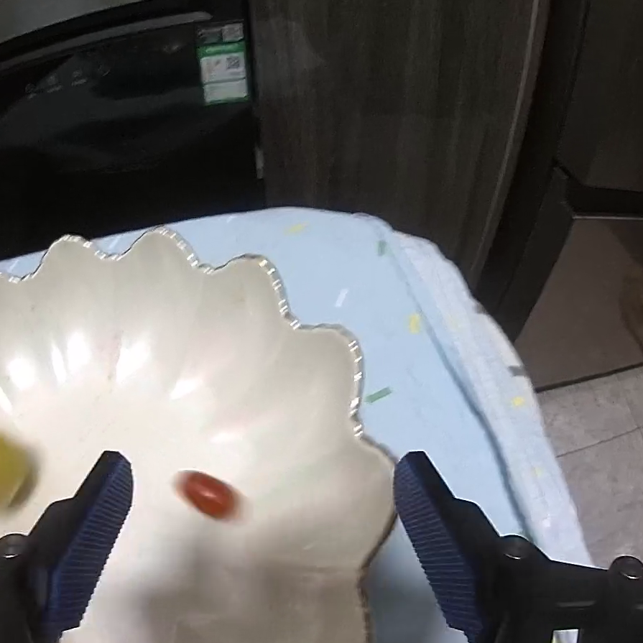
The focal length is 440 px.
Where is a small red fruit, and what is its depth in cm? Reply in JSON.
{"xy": [208, 494], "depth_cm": 19.2}
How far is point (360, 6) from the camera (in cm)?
33.5
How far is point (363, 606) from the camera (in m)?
0.121
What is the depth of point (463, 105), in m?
0.422
